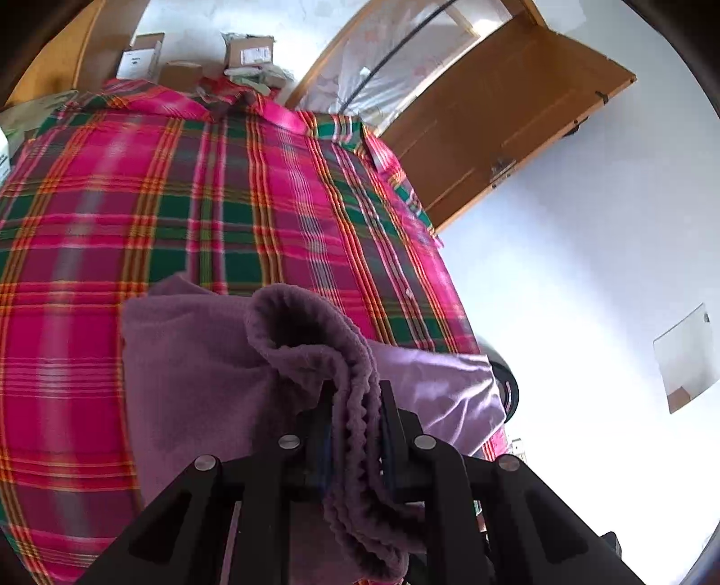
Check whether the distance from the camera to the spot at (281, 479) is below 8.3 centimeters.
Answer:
yes
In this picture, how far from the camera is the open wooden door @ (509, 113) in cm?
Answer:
95.3 centimeters
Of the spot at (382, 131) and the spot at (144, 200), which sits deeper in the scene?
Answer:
the spot at (382, 131)
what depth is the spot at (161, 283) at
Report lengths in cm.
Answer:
17.8 centimeters
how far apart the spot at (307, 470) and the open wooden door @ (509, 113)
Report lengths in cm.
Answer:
159.4 centimeters
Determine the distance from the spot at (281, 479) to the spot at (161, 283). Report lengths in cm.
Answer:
19.0 centimeters
